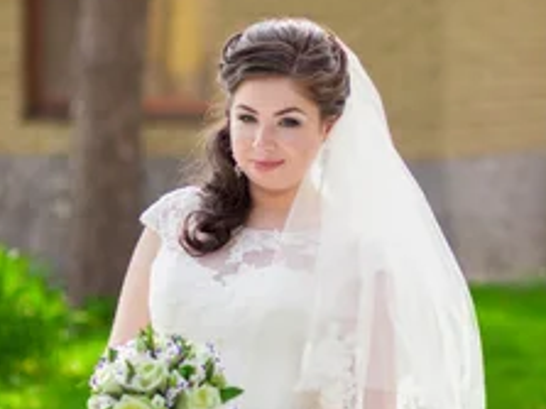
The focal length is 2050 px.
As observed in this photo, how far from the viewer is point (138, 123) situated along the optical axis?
14.2m

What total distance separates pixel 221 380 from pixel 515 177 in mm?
12466

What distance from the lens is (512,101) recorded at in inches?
689

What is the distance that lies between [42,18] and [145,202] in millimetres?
2207

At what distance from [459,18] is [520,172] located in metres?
1.48

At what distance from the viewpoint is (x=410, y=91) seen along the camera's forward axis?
1692cm

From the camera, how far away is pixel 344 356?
544cm

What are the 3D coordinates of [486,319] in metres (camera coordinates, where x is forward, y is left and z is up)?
(12.77, -1.32, -0.72)

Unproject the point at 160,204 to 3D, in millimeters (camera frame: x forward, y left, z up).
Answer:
(5823, 320, 0)

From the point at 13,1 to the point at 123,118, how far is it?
3362mm

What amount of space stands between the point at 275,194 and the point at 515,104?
474 inches

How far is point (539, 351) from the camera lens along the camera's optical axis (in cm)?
1151

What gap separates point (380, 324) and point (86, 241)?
8920 millimetres

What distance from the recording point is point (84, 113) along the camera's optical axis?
14.2 metres

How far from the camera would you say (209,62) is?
17187 mm

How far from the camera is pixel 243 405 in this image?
18.3 ft

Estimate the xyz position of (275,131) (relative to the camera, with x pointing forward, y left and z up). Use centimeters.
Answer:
(551, -1, 20)

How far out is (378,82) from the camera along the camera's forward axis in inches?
668
